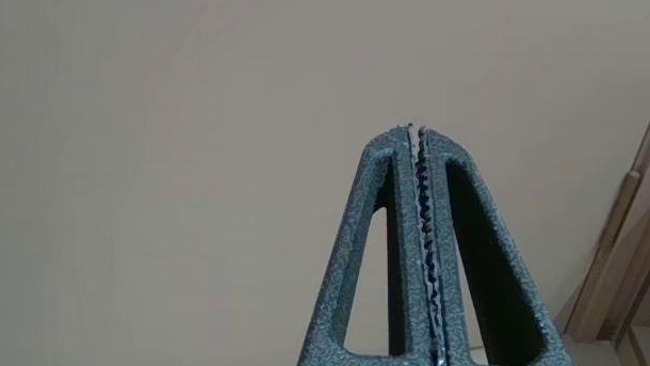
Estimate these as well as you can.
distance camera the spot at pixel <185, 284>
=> approximately 77.5 cm
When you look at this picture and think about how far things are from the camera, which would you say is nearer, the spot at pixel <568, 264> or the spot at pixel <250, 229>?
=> the spot at pixel <250, 229>
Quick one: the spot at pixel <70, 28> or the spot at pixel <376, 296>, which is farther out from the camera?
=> the spot at pixel <376, 296>
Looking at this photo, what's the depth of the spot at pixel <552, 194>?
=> approximately 81.2 cm
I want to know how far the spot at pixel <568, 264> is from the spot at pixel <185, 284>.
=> approximately 49.7 cm
